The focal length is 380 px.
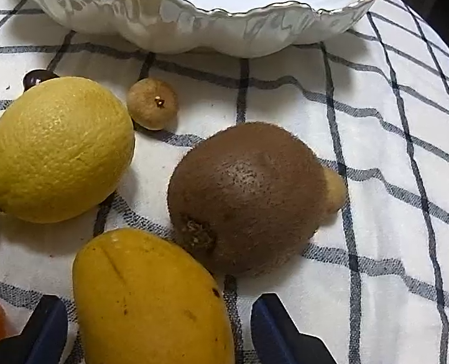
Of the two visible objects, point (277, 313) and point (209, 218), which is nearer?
point (277, 313)

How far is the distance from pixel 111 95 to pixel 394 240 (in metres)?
0.149

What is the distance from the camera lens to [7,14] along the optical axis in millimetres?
231

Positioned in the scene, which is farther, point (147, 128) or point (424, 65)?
point (424, 65)

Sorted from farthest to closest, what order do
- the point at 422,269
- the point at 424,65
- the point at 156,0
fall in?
the point at 424,65
the point at 422,269
the point at 156,0

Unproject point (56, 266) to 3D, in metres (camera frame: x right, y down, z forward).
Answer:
(-0.066, 0.034, 0.140)

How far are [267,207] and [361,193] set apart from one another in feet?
0.291

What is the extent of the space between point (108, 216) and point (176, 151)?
0.049 m

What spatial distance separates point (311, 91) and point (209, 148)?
0.119m

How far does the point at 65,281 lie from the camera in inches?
5.40

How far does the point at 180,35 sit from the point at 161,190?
0.076m

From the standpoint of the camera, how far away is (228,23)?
16.9 cm

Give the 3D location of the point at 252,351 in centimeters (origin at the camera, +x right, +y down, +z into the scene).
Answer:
(1.2, 6.3, 13.5)

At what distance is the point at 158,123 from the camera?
0.181 meters

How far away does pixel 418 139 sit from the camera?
0.230 metres

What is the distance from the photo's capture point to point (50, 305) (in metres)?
0.099

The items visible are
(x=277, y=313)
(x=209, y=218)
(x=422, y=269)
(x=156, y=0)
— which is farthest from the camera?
(x=422, y=269)

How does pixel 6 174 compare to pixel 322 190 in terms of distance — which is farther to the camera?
pixel 322 190

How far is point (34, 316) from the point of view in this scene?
0.090 meters

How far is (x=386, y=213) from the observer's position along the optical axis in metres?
0.188

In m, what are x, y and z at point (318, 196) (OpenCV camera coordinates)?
(0.035, 0.005, 0.139)

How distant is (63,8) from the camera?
0.561ft

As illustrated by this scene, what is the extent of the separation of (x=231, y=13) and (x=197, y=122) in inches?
2.41
